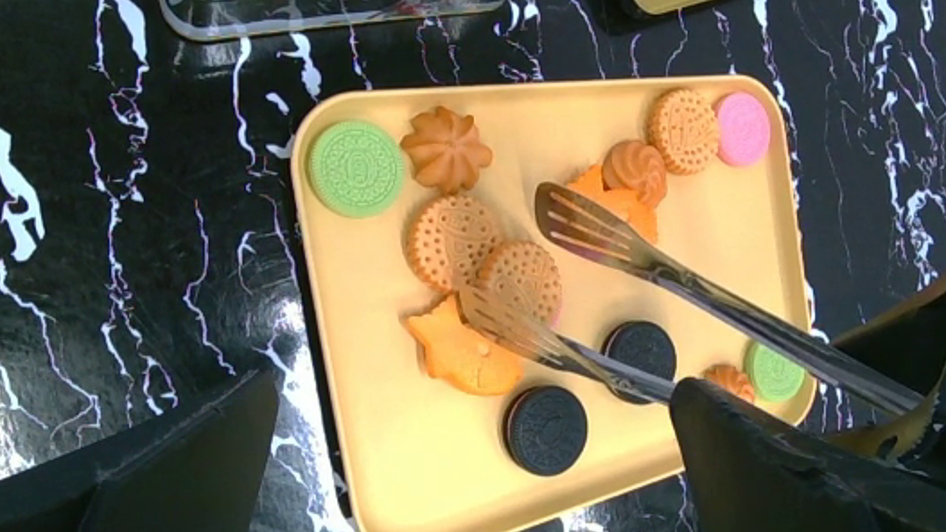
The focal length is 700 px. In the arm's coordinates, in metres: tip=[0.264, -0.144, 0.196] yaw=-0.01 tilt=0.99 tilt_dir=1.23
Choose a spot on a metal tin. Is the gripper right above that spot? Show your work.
Metal tin: pixel (203, 6)
Going straight down, the gripper lands at: (295, 360)
Error right in the image ≈ -0.045 m
Error up in the image ≈ 0.142 m
Image right, in the arm's axes = (cos(yaw), sin(yaw)) = (cos(-0.01), sin(-0.01)) = (1.000, -0.010)
Image up, in the arm's axes = (-sin(yaw), cos(yaw)) = (0.010, 1.000)
Move = error right × image right + error up × image up = -0.045 × (1.000, -0.010) + 0.142 × (0.010, 1.000) = (-0.044, 0.142) m
Goal = tip + move = (0.264, -0.144) + (-0.044, 0.142) = (0.220, -0.002) m
Distance to move = √((-0.044)² + 0.142²) = 0.149 m
Lined up (within 0.02 m)? 0.149 ≥ 0.02, so no
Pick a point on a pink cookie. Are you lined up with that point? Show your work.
Pink cookie: pixel (745, 128)
Going straight down, the gripper lands at: (295, 360)
Error right in the image ≈ 0.266 m
Error up in the image ≈ 0.141 m
Image right, in the arm's axes = (cos(yaw), sin(yaw)) = (cos(-0.01), sin(-0.01)) = (1.000, -0.010)
Image up, in the arm's axes = (-sin(yaw), cos(yaw)) = (0.010, 1.000)
Move = error right × image right + error up × image up = 0.266 × (1.000, -0.010) + 0.141 × (0.010, 1.000) = (0.267, 0.138) m
Goal = tip + move = (0.264, -0.144) + (0.267, 0.138) = (0.531, -0.006) m
Distance to move = √(0.267² + 0.138²) = 0.301 m
Lined up (within 0.02 m)? 0.301 ≥ 0.02, so no
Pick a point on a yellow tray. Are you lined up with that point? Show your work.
Yellow tray: pixel (438, 491)
Going straight down, the gripper lands at: (295, 360)
Error right in the image ≈ 0.071 m
Error up in the image ≈ -0.064 m
Image right, in the arm's axes = (cos(yaw), sin(yaw)) = (cos(-0.01), sin(-0.01)) = (1.000, -0.010)
Image up, in the arm's axes = (-sin(yaw), cos(yaw)) = (0.010, 1.000)
Move = error right × image right + error up × image up = 0.071 × (1.000, -0.010) + (-0.064) × (0.010, 1.000) = (0.070, -0.065) m
Goal = tip + move = (0.264, -0.144) + (0.070, -0.065) = (0.334, -0.209) m
Distance to move = √(0.070² + (-0.065)²) = 0.096 m
Lined up (within 0.02 m)? 0.096 ≥ 0.02, so no
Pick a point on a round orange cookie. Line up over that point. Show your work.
Round orange cookie: pixel (455, 232)
Going straight down, the gripper lands at: (295, 360)
Error right in the image ≈ 0.072 m
Error up in the image ≈ 0.062 m
Image right, in the arm's axes = (cos(yaw), sin(yaw)) = (cos(-0.01), sin(-0.01)) = (1.000, -0.010)
Image up, in the arm's axes = (-sin(yaw), cos(yaw)) = (0.010, 1.000)
Move = error right × image right + error up × image up = 0.072 × (1.000, -0.010) + 0.062 × (0.010, 1.000) = (0.073, 0.061) m
Goal = tip + move = (0.264, -0.144) + (0.073, 0.061) = (0.337, -0.083) m
Distance to move = √(0.073² + 0.061²) = 0.095 m
Lined up to begin with (within 0.02 m)? 0.095 ≥ 0.02, so no
